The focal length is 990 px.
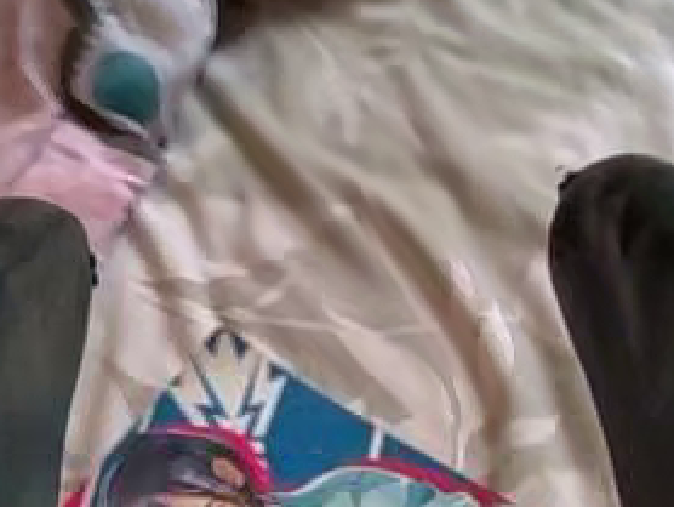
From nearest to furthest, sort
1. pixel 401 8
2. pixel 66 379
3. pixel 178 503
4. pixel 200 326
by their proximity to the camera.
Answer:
pixel 66 379
pixel 178 503
pixel 200 326
pixel 401 8

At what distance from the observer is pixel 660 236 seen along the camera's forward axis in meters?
0.078

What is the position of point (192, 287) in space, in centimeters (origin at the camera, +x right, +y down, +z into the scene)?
(-5.2, 1.3, 35.0)

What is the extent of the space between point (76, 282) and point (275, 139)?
308mm

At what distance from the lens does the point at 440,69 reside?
1.377ft

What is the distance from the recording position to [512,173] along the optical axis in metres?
0.380

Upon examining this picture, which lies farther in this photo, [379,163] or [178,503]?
[379,163]

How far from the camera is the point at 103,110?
1.250ft

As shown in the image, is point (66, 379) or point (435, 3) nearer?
point (66, 379)

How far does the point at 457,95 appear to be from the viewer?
1.341 feet

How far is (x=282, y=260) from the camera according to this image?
1.171ft

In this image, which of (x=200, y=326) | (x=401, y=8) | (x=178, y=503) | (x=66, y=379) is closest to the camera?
(x=66, y=379)

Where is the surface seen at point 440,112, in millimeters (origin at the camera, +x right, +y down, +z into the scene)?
(41, -56, 403)

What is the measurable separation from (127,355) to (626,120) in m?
0.216

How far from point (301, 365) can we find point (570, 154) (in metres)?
0.142

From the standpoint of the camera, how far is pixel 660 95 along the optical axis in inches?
15.90

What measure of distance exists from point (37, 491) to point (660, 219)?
5.5cm

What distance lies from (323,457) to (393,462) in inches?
0.85

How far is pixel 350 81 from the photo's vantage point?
1.369 ft

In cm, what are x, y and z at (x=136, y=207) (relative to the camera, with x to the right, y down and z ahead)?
(-7.7, -1.7, 37.4)

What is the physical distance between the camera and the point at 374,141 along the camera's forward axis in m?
0.394

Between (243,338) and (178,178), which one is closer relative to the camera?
(243,338)

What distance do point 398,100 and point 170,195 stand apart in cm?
10.2
